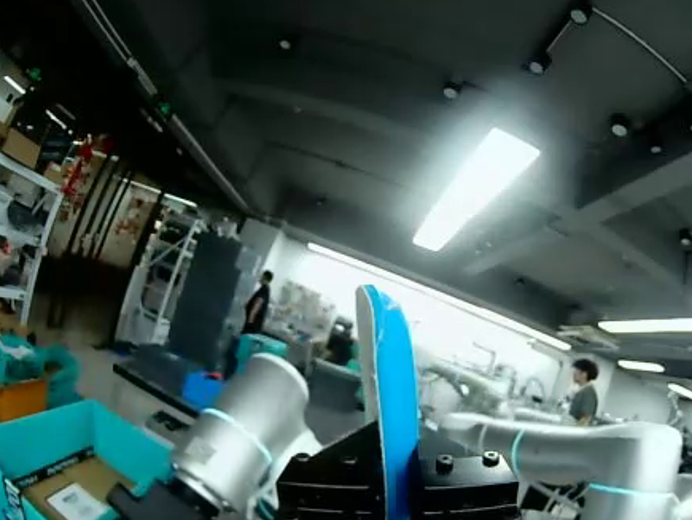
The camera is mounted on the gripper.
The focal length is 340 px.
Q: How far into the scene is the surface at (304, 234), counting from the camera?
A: The surface at (304, 234) lies at roughly 15.1 feet from the camera.
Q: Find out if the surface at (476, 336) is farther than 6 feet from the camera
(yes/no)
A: Yes
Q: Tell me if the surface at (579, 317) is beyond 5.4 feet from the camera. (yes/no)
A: Yes
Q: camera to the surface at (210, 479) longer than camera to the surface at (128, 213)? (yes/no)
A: No
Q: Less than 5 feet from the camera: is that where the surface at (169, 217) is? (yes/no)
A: No
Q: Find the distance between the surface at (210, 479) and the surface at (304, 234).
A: The segment joining the surface at (210, 479) and the surface at (304, 234) has a length of 14.4 feet.
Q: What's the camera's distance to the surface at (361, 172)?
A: The depth of the surface at (361, 172) is 11.2 feet.
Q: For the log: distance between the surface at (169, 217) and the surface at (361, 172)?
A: Between the surface at (169, 217) and the surface at (361, 172), the distance is 7.7 feet.
